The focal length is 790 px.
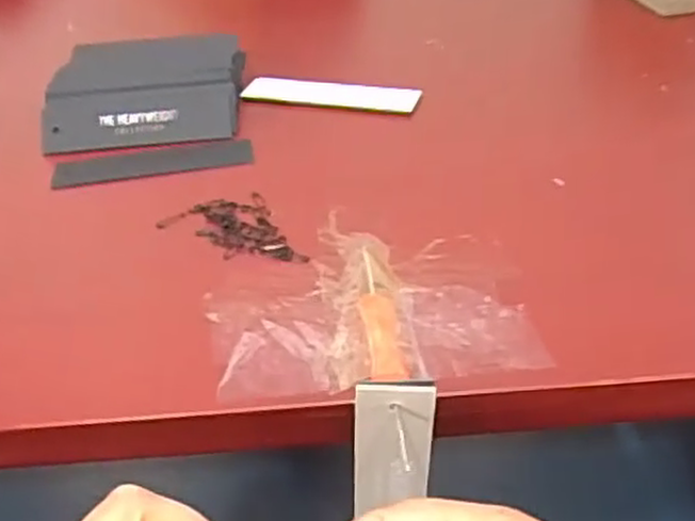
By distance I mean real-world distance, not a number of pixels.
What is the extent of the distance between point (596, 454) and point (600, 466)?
18 mm

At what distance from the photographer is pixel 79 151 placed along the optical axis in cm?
52.1

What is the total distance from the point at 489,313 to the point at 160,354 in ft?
0.503

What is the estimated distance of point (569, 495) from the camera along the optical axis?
115.8cm

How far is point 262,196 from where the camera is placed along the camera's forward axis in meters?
0.464

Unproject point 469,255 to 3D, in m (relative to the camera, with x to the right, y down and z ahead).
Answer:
(0.062, -0.003, 0.408)

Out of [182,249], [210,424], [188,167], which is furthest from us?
[188,167]

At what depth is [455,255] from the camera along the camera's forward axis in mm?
409

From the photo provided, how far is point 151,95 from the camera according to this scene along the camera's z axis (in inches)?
21.29

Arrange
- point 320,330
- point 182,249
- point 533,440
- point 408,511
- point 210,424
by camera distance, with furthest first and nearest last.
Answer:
1. point 533,440
2. point 182,249
3. point 320,330
4. point 210,424
5. point 408,511

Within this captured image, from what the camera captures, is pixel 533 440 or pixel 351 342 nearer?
pixel 351 342

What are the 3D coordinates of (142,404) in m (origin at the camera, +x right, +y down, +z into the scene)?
(-0.089, 0.062, 0.336)

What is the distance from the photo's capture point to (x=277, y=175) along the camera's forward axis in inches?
19.10

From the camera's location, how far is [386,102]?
1.814 ft

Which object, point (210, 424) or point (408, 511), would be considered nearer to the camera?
point (408, 511)

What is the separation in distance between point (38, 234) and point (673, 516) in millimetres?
1028

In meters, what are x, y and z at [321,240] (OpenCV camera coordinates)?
(-0.014, -0.011, 0.426)

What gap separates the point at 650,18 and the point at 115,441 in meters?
0.566

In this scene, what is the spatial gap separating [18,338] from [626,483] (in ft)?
3.392

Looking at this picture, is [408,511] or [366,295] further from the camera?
[366,295]

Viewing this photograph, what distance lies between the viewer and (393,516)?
0.259 metres

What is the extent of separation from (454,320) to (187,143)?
24.5cm

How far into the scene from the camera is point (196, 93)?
54.1 cm
